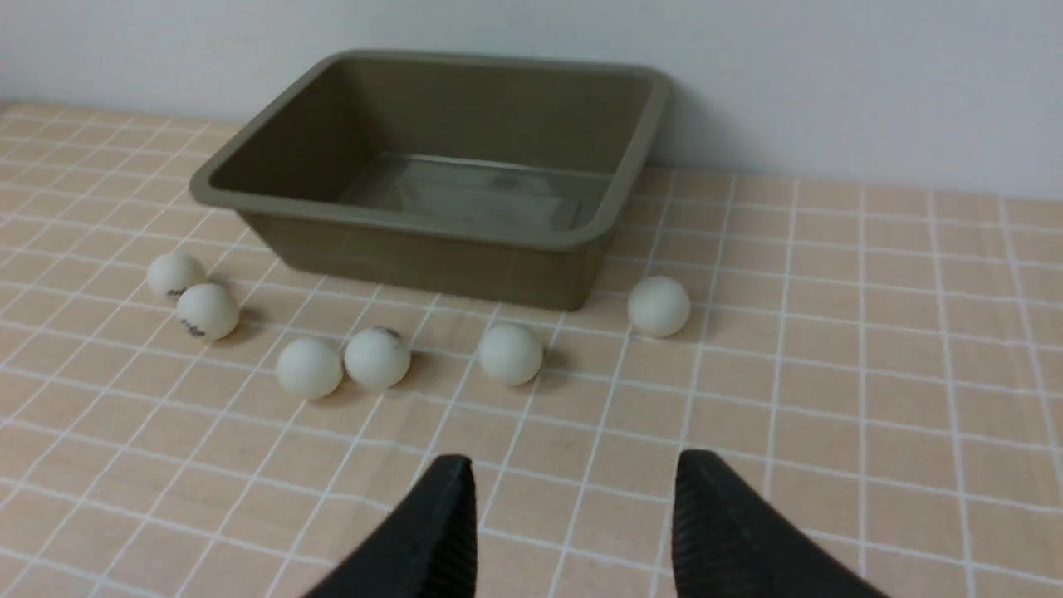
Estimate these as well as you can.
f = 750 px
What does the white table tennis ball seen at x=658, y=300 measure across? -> 3.9 centimetres.
